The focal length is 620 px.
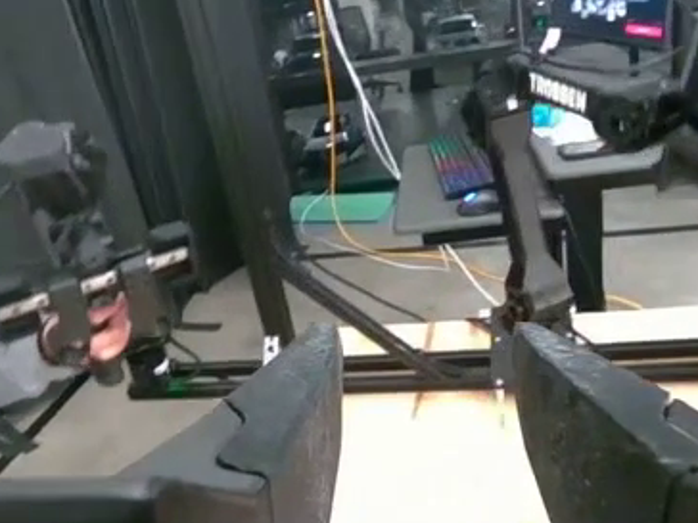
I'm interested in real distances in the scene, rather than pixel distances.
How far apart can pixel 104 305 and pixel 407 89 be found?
11.200ft

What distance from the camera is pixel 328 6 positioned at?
11.736 ft

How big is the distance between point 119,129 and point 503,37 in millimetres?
2232

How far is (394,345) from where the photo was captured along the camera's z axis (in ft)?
2.932

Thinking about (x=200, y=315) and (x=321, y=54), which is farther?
(x=321, y=54)

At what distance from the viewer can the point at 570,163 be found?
1.231m

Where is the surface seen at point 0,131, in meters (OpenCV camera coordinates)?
(-1.285, -0.484, 2.332)

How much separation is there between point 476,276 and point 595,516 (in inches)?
111.69

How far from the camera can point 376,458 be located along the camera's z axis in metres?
0.807

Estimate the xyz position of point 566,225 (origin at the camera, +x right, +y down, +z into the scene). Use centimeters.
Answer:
(44.4, -7.4, 124.4)

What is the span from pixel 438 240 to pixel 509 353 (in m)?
0.450

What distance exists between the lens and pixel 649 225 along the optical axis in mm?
3023

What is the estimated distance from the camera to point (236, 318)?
3010 millimetres

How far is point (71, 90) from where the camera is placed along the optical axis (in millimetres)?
2519

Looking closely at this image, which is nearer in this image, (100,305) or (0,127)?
(100,305)

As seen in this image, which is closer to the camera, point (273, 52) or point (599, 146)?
point (599, 146)

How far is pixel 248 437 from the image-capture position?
0.219 feet

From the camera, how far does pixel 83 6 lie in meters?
2.603

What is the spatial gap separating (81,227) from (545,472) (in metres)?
0.512

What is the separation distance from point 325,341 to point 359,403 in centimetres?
83.9

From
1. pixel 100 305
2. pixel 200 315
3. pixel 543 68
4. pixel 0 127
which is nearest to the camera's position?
pixel 100 305

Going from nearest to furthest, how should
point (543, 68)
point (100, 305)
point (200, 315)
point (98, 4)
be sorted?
point (100, 305)
point (543, 68)
point (98, 4)
point (200, 315)

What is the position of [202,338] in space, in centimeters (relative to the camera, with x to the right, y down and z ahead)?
(-67.2, 35.2, 292.4)
